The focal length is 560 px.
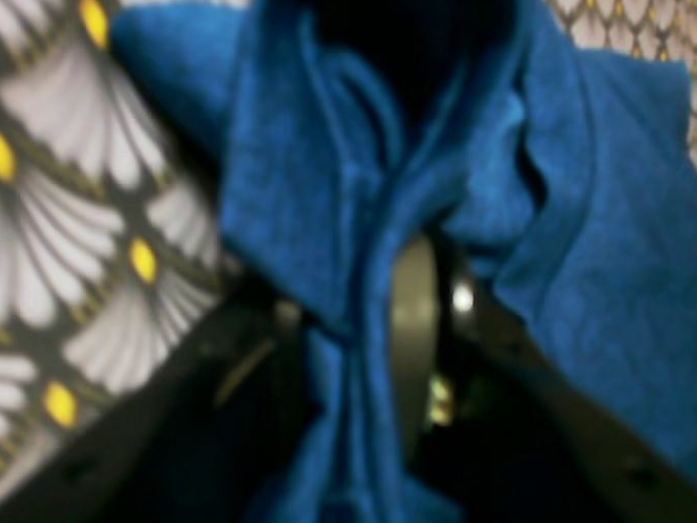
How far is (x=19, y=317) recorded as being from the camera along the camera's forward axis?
0.09 metres

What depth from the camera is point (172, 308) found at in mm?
105

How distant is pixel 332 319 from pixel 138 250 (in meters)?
0.04

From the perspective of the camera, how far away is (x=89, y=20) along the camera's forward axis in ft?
0.32

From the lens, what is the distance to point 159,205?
0.10 meters

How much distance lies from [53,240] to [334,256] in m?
0.05

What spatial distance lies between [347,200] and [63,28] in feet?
0.18

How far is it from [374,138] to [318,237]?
0.03 metres

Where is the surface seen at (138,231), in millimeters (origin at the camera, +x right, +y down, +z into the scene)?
(-38, -5, 102)

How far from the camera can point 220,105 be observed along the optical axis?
96 millimetres

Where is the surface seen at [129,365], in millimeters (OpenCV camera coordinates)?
(-39, 19, 100)

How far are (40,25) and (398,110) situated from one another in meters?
0.06

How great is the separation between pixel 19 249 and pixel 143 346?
26 mm

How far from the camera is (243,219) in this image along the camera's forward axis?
0.10 m

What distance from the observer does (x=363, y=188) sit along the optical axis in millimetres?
107

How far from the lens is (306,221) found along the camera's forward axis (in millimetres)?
102

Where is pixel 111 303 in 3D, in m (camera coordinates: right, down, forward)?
(-0.042, 0.008, 0.098)

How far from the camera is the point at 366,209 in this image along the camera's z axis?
107mm
